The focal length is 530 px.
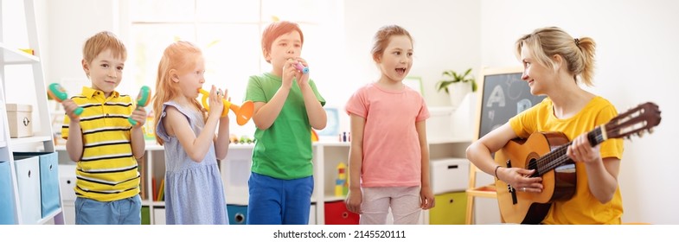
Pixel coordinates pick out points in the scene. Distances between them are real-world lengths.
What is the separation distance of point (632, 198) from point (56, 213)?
1.61 metres

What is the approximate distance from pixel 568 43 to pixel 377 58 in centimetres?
50

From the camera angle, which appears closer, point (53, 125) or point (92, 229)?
point (92, 229)

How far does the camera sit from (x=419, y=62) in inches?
101

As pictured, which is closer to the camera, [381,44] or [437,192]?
[381,44]

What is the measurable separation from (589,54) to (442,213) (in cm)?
144

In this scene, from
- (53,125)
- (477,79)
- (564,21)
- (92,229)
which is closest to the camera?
(92,229)

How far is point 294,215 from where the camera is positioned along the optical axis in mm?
1371

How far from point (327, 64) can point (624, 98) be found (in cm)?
138

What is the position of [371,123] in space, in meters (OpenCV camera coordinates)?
(0.08, 0.01, 1.41)

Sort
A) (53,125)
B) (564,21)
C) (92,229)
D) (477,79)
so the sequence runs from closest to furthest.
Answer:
(92,229) < (564,21) < (53,125) < (477,79)

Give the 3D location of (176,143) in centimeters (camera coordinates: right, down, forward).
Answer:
(-39, 5, 128)

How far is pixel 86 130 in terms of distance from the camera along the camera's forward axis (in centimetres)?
128

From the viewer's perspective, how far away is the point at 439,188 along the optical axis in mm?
2443

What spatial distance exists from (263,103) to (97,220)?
492 mm

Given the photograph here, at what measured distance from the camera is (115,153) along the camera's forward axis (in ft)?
4.26

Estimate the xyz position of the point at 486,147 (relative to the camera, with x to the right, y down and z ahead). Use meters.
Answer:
(0.37, 0.07, 1.36)

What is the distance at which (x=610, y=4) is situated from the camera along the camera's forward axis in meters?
1.44

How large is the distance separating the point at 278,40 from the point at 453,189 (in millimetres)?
1407

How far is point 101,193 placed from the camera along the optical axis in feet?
4.26

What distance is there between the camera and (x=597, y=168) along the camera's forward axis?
3.34 feet

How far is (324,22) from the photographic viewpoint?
2.56 m
